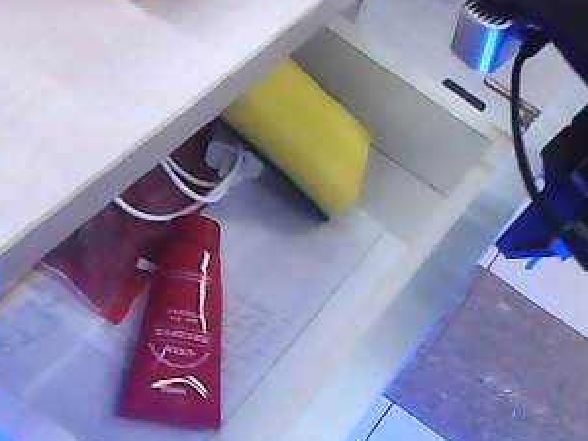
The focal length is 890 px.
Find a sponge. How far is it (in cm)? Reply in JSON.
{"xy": [287, 116], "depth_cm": 54.1}
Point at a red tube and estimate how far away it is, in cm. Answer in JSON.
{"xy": [173, 381], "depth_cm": 47.5}
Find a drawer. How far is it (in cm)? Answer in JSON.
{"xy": [59, 361], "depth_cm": 47.5}
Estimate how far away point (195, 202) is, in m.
0.529
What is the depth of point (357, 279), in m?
0.562
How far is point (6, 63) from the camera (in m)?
0.364
